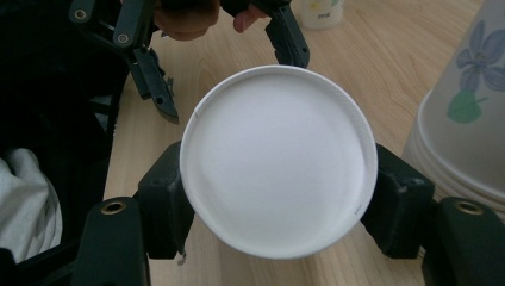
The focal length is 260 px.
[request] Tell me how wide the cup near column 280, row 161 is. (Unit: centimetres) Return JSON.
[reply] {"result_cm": 5.7}
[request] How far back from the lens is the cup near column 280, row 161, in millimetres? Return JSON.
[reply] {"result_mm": 78}
